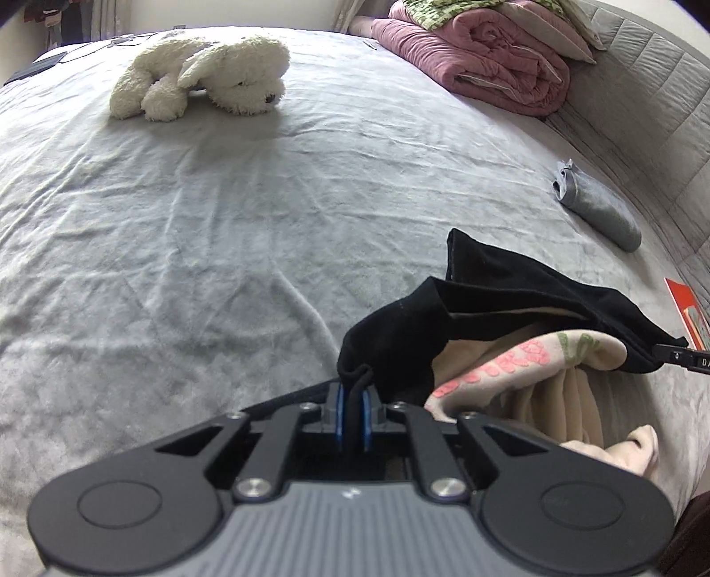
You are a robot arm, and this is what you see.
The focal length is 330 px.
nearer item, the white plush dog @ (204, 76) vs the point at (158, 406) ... the point at (158, 406)
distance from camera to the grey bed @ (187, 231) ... 24.1 centimetres
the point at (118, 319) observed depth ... 18.4 centimetres
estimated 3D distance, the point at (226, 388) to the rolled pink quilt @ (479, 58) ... 102.4 centimetres
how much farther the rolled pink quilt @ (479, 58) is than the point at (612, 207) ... 24.5 centimetres
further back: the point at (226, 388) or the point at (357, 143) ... the point at (357, 143)
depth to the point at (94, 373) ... 15.8 centimetres
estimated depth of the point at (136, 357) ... 17.4 centimetres
